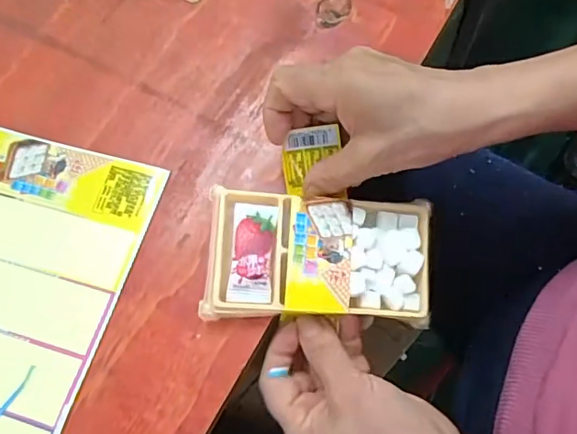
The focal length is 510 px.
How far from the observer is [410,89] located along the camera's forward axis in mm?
268

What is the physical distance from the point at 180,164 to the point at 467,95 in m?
0.183

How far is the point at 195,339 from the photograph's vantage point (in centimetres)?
30.0

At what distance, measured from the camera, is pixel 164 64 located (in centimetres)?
37.1

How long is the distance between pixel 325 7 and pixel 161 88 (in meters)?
0.132

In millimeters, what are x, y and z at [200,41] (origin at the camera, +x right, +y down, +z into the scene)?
(-63, -126, 375)

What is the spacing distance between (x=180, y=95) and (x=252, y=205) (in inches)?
4.34

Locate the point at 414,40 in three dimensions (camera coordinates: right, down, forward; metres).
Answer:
(0.089, -0.124, 0.361)

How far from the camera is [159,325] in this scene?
0.304m

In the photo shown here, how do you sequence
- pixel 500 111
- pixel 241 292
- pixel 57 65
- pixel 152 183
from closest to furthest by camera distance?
pixel 500 111, pixel 241 292, pixel 152 183, pixel 57 65

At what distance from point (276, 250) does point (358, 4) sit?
19.9cm

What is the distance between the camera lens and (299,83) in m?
0.281

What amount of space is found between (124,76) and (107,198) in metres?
0.094

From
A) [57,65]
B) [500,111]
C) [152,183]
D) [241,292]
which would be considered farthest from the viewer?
[57,65]

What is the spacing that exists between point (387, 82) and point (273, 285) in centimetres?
12.9

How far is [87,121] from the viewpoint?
0.358m

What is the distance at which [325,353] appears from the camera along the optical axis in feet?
0.949

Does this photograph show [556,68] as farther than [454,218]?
No

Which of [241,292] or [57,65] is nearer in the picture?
[241,292]

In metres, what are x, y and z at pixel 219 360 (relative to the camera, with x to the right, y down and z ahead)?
(-0.039, 0.082, 0.295)

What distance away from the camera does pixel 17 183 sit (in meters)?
0.344

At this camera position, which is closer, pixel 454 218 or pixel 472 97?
pixel 472 97

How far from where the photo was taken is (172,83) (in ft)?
1.200
